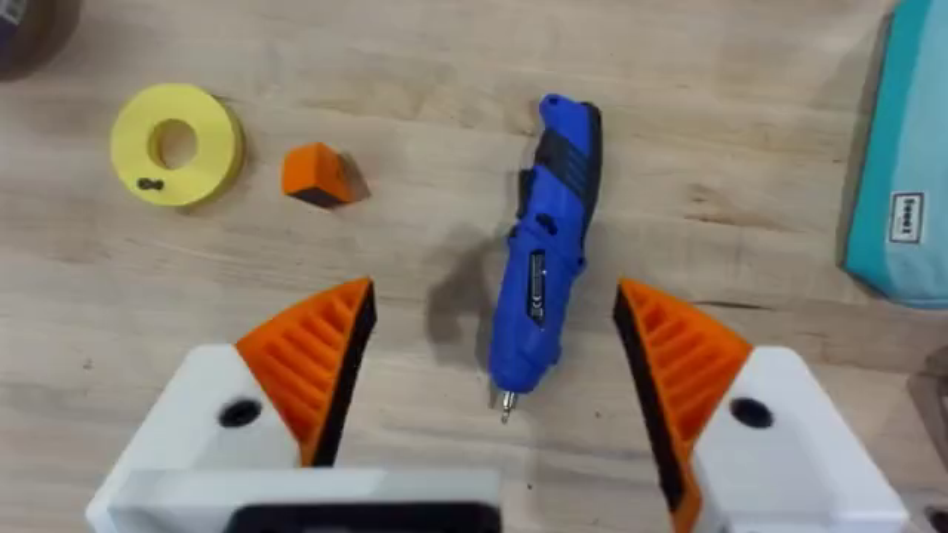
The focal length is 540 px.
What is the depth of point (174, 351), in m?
0.401
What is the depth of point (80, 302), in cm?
40.2
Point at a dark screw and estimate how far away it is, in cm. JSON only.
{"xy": [148, 185], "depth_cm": 37.8}
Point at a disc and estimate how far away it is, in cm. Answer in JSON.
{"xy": [175, 141], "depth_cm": 40.2}
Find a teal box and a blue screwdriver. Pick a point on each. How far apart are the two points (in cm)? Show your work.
Teal box: pixel (904, 148), depth ≈ 36.3 cm
Blue screwdriver: pixel (551, 252), depth ≈ 35.9 cm
Gap in the image plane ≈ 24.7 cm
Depth gap = 36.3 - 35.9 = 0.4 cm
Distance = √(gap in the image plane² + depth gap²) = √(24.7² + 0.4²) = 24.7 cm
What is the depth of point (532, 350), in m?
0.355
